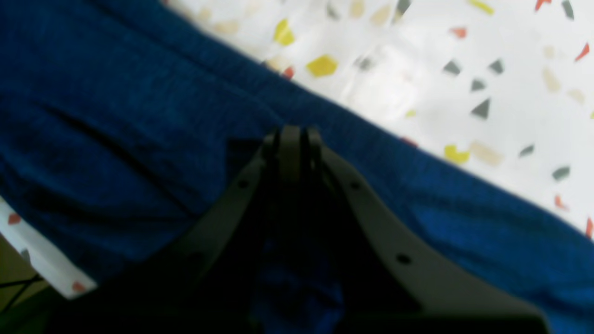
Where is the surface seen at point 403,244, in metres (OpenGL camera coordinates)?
(0.026, -0.019, -0.062)

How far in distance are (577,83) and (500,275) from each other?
96mm

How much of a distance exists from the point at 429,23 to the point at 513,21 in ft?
0.119

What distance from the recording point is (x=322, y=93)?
0.420 ft

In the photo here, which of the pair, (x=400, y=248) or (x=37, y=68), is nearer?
(x=400, y=248)

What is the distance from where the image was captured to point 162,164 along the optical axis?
12.5 cm

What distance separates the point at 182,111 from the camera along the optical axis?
13.1 cm

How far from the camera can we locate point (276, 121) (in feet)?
0.402

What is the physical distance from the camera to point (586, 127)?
4.64 inches

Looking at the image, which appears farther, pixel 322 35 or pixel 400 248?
pixel 322 35

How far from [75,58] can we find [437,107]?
186mm

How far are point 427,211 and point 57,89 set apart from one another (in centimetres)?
19.0

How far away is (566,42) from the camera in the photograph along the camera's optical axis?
11.2 centimetres

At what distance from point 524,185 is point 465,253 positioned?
4.6 centimetres

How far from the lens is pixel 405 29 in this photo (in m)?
0.119

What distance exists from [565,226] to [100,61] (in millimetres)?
253

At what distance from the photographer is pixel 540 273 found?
122 millimetres

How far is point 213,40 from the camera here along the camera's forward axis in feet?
0.420

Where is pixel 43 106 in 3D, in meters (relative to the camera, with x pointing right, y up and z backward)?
(-0.127, 0.030, -0.125)

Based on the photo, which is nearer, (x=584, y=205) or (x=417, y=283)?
(x=417, y=283)

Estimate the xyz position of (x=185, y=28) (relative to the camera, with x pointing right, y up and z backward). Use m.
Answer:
(-0.057, 0.070, -0.128)
